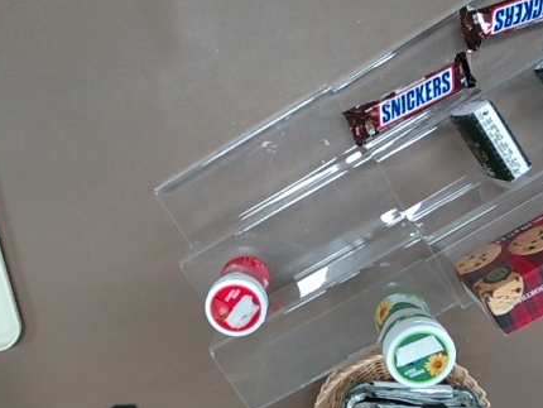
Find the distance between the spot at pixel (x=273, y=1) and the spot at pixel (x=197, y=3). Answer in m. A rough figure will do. 0.08
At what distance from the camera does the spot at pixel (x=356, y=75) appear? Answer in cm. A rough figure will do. 55
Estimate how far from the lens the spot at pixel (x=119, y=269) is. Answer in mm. 607
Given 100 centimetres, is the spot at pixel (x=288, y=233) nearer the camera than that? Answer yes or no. yes
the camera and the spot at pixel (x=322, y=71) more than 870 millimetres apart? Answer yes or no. no
